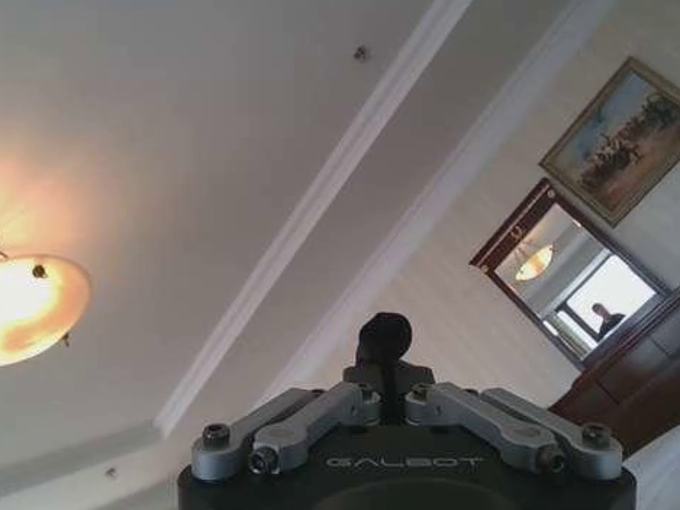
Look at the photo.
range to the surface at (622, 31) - 10.6 feet.
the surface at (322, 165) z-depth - 10.6 feet.
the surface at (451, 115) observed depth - 11.4 feet.
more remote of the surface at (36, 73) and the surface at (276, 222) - The surface at (276, 222).
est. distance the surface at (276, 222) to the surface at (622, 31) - 7.6 feet.
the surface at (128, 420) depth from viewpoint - 13.2 feet.
